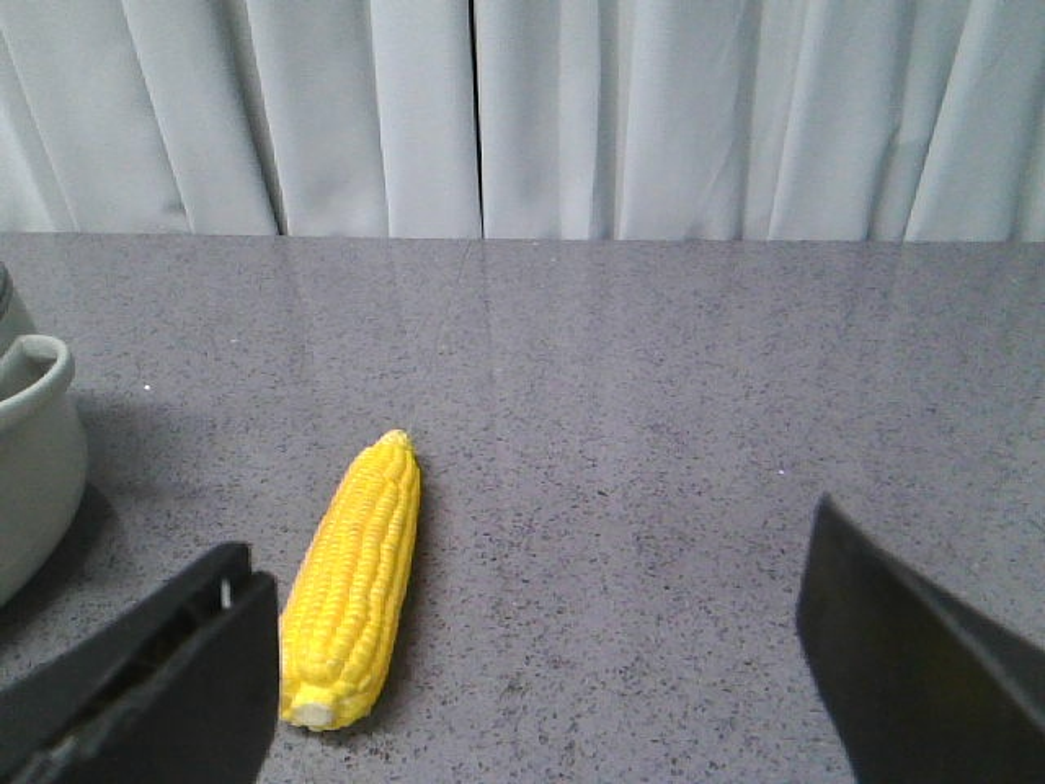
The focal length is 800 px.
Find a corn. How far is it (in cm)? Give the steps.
Position in the image: (338, 621)
Endpoints: (300, 567), (404, 590)
Size in the image = √((404 - 300)² + (590 - 567)²) = 107 px
Actual size ≈ 4.7 cm
Distance = focal length × actual size / size in the image = 800 × 4.7 / 107 = 35.1 cm
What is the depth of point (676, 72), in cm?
66.6
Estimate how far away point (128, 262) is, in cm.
72.9
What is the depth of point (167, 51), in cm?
68.4
